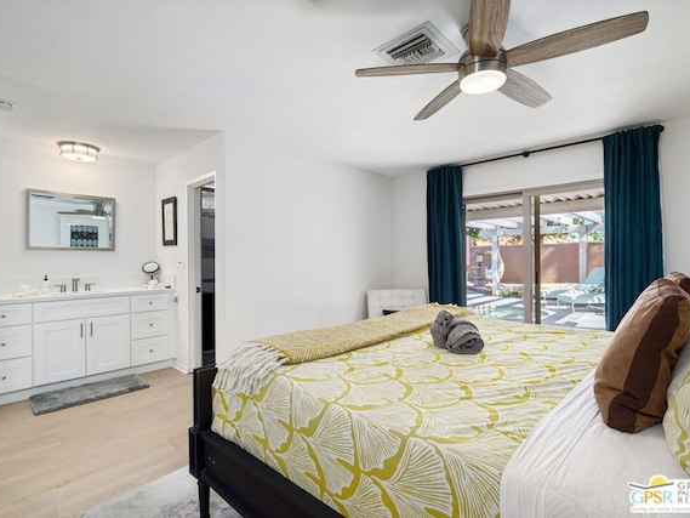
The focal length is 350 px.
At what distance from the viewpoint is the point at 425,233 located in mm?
4831

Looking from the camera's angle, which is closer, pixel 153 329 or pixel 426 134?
pixel 426 134

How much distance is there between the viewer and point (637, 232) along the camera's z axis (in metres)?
3.15

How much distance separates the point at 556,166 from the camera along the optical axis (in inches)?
146

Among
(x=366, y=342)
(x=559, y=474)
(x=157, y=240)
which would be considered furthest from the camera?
(x=157, y=240)

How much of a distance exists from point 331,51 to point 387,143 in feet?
5.70

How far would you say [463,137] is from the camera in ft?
11.5

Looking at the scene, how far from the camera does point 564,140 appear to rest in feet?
11.6

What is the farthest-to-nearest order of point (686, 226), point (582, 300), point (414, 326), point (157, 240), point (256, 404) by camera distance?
point (157, 240) > point (582, 300) > point (686, 226) > point (414, 326) > point (256, 404)

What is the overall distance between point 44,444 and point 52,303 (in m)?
1.44

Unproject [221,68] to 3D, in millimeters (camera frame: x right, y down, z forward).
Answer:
(-785, -1211, 2232)

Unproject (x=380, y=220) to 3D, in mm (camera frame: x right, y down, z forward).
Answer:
(523, -577, 5163)

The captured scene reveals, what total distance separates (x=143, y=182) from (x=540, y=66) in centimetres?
436

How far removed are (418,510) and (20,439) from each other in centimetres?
301

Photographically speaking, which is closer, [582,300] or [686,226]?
[686,226]

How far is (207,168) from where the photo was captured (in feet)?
11.6

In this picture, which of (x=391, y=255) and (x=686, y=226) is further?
(x=391, y=255)

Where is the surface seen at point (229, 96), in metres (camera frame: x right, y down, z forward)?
(-0.85, -1.21, 2.61)

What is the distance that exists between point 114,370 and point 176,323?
748 millimetres

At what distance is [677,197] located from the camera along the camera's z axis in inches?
120

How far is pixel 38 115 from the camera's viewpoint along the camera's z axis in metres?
2.96

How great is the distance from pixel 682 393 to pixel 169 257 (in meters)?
4.54

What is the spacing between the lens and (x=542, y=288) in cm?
401
